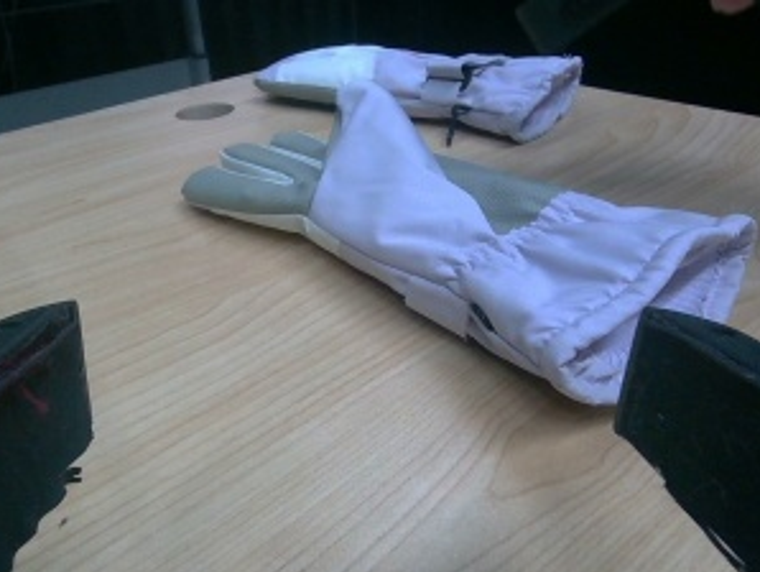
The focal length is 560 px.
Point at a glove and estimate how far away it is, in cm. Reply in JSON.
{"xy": [506, 95], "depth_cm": 35.1}
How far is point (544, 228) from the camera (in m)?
0.20
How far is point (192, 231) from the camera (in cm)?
29.1
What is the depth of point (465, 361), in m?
0.20
